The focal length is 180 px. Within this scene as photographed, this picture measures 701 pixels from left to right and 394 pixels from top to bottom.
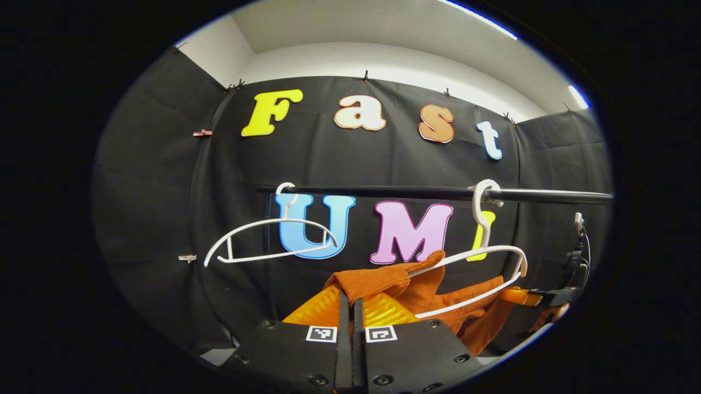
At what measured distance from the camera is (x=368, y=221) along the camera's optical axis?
2.327 feet

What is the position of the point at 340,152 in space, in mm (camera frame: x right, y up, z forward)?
(-39, 236, 736)

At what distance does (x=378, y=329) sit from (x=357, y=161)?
72.5cm

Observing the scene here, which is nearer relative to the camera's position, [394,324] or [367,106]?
[394,324]

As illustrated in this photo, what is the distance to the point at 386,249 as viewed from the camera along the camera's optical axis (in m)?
0.685

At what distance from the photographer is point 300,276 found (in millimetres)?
689

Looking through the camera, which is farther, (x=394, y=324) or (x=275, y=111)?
(x=275, y=111)

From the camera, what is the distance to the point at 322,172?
0.732m

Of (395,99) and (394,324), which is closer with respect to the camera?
(394,324)

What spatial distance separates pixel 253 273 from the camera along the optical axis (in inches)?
26.96

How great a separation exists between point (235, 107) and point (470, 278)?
5.419ft

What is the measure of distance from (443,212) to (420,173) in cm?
22.4

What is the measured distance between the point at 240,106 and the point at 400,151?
35.64 inches

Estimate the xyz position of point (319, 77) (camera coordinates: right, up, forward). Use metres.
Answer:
(-0.168, 0.790, 0.745)

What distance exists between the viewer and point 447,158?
739mm

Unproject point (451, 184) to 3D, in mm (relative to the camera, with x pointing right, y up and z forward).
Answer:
(489, 90, 734)

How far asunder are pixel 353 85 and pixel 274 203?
2.616ft

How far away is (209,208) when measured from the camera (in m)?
0.666

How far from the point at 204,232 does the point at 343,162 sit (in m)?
0.805

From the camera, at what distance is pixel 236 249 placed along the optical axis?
2.249 feet

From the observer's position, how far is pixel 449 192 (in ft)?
0.622
